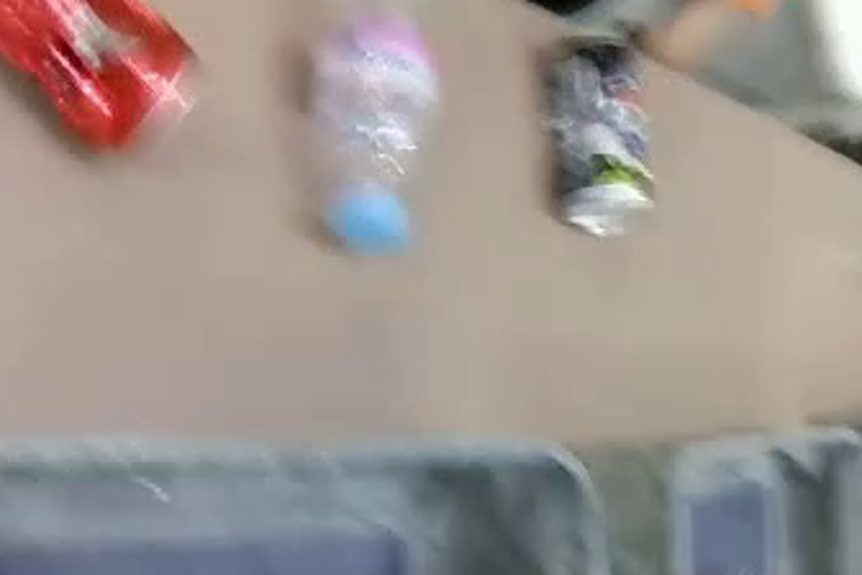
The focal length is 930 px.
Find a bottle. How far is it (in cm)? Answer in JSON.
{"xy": [373, 65], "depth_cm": 40.3}
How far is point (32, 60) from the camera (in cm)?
31.7
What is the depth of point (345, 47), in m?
0.412
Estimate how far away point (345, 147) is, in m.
0.412
